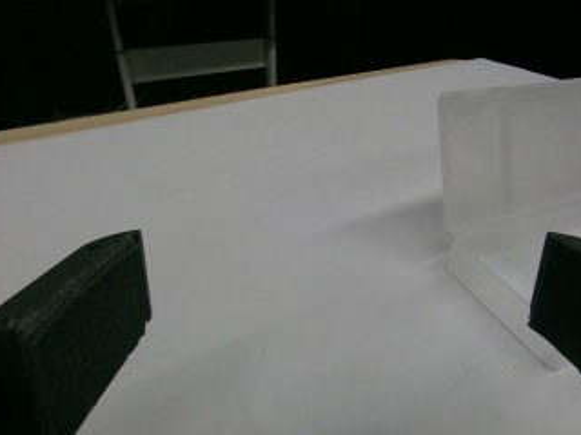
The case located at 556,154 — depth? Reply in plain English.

Close to 22.6 cm.

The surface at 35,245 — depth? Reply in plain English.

Close to 23.5 cm.

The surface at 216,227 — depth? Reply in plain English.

Close to 24.8 cm.

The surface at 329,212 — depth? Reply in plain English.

Close to 26.0 cm.

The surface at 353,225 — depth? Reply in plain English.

Close to 24.8 cm.

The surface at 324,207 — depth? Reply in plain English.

Close to 26.5 cm.

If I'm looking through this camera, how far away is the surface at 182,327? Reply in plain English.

The depth is 18.5 cm.

